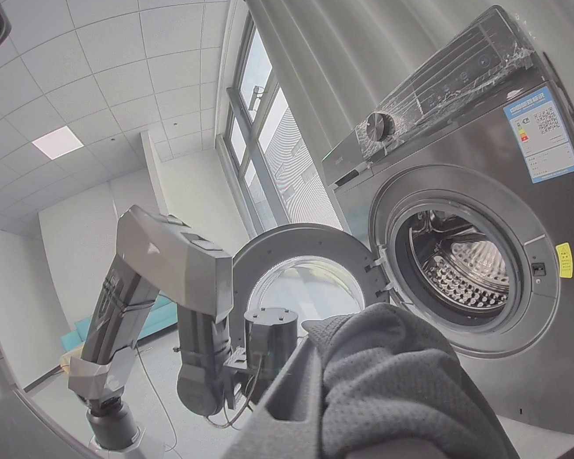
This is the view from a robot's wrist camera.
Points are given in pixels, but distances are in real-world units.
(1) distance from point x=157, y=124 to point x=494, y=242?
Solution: around 151.5 in
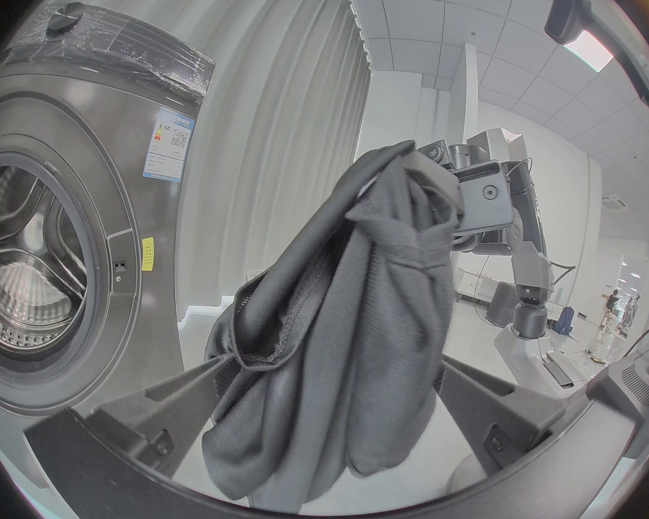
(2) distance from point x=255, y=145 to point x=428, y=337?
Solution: around 44.3 in
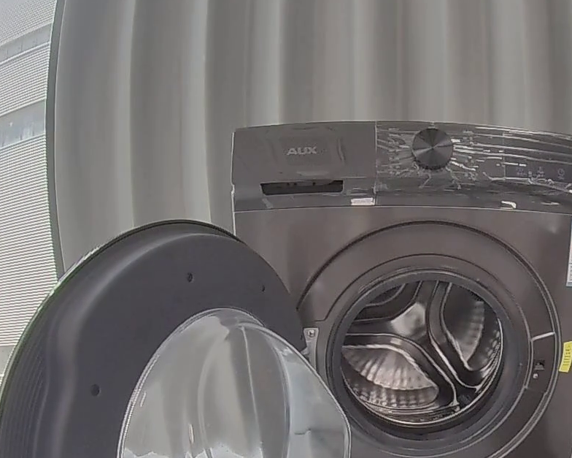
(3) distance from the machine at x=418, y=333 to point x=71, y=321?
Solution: around 29.6 in
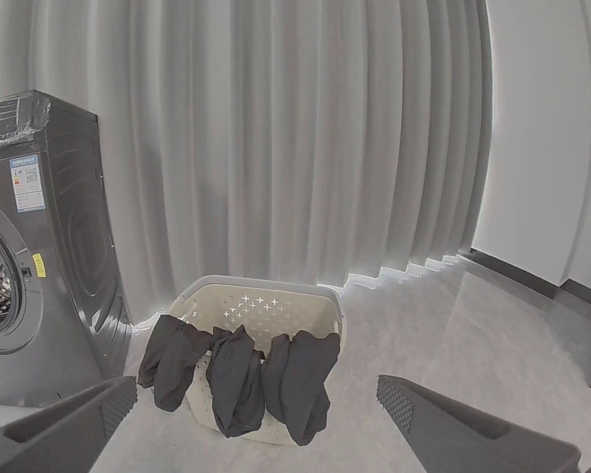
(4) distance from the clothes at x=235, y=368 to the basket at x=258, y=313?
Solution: around 11.1 in
